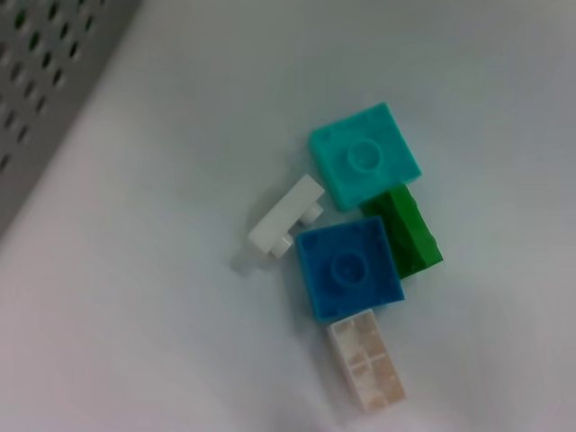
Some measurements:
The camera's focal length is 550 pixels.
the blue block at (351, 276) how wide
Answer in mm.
32 millimeters
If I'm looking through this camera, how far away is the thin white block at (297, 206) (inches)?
7.6 inches
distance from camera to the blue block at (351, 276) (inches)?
7.7 inches
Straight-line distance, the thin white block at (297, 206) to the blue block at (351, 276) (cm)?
3.2 centimeters
